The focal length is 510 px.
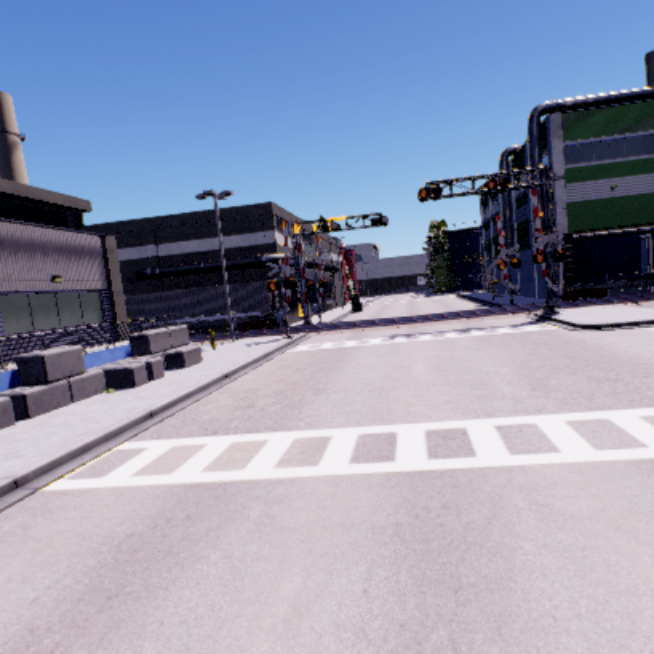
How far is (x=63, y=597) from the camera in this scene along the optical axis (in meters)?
5.78

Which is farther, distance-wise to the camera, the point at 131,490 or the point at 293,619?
the point at 131,490

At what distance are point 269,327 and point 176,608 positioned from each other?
36415mm

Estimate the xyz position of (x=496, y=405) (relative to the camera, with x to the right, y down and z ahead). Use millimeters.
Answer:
(4063, 1898, 11998)

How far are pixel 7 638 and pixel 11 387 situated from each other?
12.7 m

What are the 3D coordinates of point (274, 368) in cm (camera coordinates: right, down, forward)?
(-224, 186, 2222)

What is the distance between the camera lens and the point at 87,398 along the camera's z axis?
17.8 m

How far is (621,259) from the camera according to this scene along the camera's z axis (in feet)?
119

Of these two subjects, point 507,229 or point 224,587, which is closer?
point 224,587

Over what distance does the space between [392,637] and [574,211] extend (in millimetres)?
43305

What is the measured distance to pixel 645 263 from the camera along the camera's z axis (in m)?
40.8

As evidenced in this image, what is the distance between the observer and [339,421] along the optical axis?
1213 cm

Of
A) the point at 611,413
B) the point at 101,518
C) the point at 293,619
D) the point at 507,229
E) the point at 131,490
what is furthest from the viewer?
the point at 507,229

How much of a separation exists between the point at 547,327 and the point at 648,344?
28.8 feet

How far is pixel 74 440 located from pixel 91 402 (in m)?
5.37

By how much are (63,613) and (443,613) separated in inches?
158

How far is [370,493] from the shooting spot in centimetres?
768

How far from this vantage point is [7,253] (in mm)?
18733

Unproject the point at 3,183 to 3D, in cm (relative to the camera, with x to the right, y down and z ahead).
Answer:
(-1752, -775, 2885)

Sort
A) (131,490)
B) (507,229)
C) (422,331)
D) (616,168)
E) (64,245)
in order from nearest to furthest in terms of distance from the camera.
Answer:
(131,490)
(64,245)
(422,331)
(616,168)
(507,229)

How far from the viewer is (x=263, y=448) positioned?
418 inches

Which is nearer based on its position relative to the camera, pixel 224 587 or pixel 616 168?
pixel 224 587

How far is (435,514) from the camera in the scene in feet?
22.1
